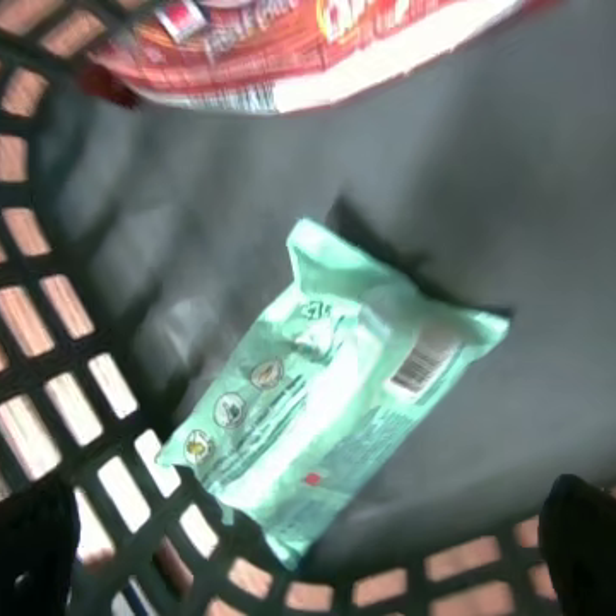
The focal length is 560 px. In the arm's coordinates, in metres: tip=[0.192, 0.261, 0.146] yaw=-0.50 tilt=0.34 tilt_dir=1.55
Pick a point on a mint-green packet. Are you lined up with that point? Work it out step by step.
Mint-green packet: at (355, 353)
Going straight down, the gripper lands at: (349, 367)
Offset right in the image ≈ 0.002 m
Offset up in the image ≈ 0.005 m
Image right, in the arm's axes = (cos(yaw), sin(yaw)) = (cos(-0.50), sin(-0.50)) = (0.878, -0.479)
Image up, in the arm's axes = (-sin(yaw), cos(yaw)) = (0.479, 0.878)
Move = offset right * image right + offset up * image up = 0.002 * (0.878, -0.479) + 0.005 * (0.479, 0.878) = (0.004, 0.003) m
New position = tip + move = (0.192, 0.261) + (0.004, 0.003) = (0.196, 0.264) m
Length of the move = sqrt(0.004^2 + 0.003^2) = 0.005 m
Lined up (within 0.02 m)? 0.005 < 0.02, so yes
